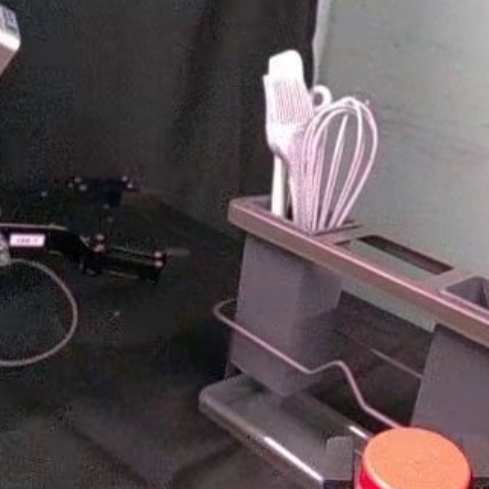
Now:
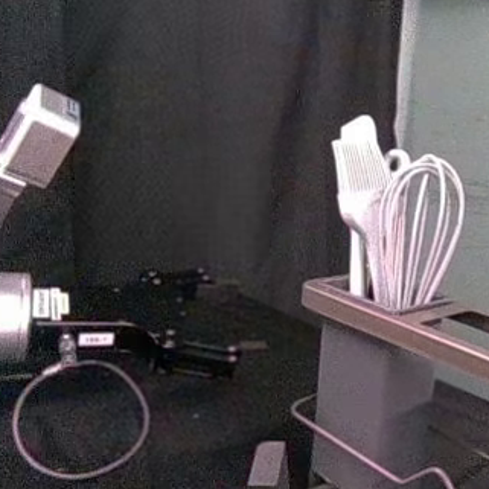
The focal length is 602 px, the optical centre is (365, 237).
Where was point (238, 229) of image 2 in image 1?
[151, 134]
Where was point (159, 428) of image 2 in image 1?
[85, 323]
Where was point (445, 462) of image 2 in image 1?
[346, 358]
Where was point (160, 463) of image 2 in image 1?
[86, 355]
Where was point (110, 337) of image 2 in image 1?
[41, 239]
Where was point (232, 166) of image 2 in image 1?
[147, 69]
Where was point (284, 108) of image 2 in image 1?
[203, 14]
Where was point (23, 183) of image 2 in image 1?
out of view
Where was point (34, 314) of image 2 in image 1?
out of view
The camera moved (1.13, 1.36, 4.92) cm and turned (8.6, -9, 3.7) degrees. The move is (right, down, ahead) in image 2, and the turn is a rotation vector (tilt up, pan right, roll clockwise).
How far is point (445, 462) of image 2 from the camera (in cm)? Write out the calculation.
In image 1: (346, 358)
Lens distortion: small
With the camera's turn undone = (346, 358) rotated by (-8.6, 9, -3.7) degrees = (454, 455)
Parallax in x = 454 − 445 = 9 px, too small to triangulate
Depth by eye ≈ 47.7 cm
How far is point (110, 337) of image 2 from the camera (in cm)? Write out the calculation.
In image 1: (41, 239)
Lens distortion: small
With the camera's turn undone = (41, 239) rotated by (-8.6, 9, -3.7) degrees = (154, 344)
Parallax in x = 154 − 110 = 44 px
Pixels from centre = 154 − 365 = -211 px
Depth = (focal length × move right − pixels from centre × move ahead) ÷ parallax = (602 × 1.13 − (-211) × 4.92) ÷ 44 = (680.26 − (-1038.12)) ÷ 44 = 1718.38 ÷ 44 = 39.1 cm
